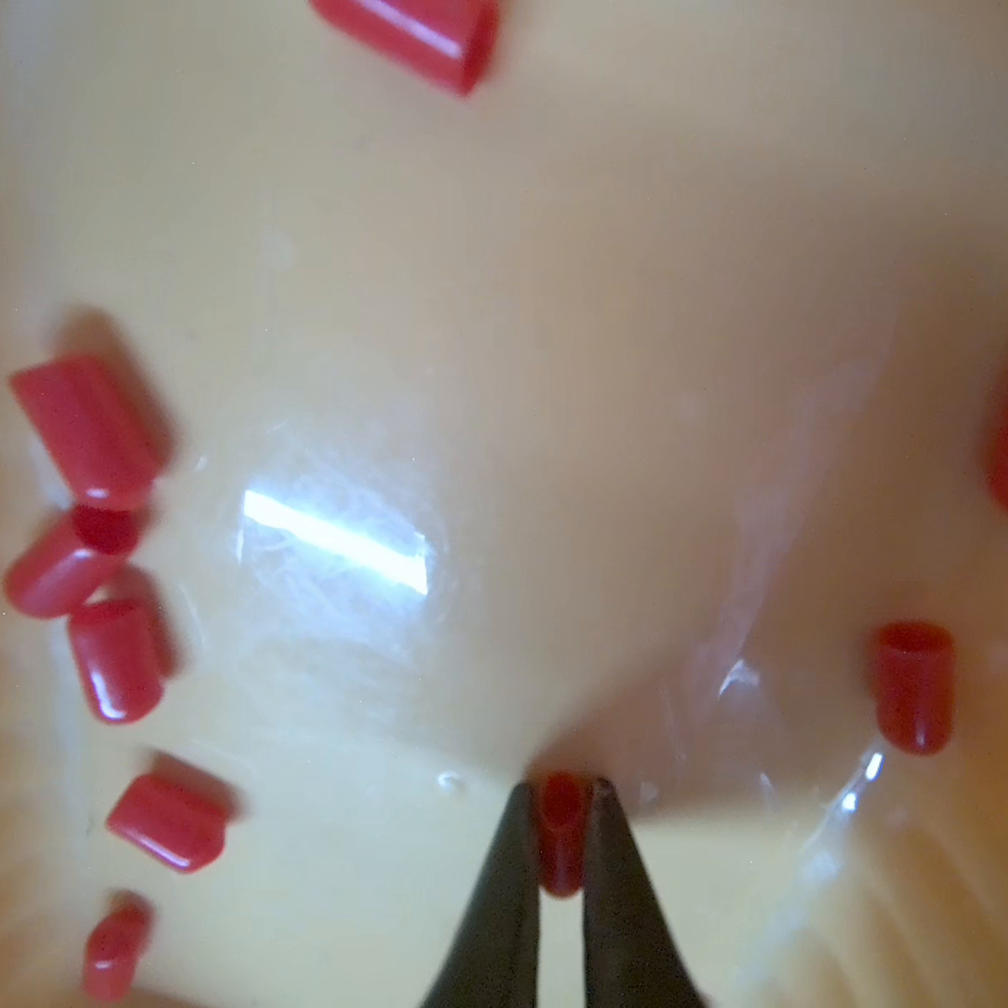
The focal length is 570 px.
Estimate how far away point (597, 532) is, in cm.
7.6
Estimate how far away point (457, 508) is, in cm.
7.5
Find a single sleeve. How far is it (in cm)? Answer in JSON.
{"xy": [560, 865], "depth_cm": 8.8}
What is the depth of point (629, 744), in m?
0.088
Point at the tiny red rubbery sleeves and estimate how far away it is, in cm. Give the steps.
Location: (115, 659)
Opposite edges: (105, 600), (141, 718)
Size in pixels = sqrt((141 - 105)^2 + (718 - 600)^2) = 123 px
True size ≈ 1.8 cm
Distance from the camera = focal length * true size / size in pixels = 570 * 1.8 / 123 = 8.3 cm
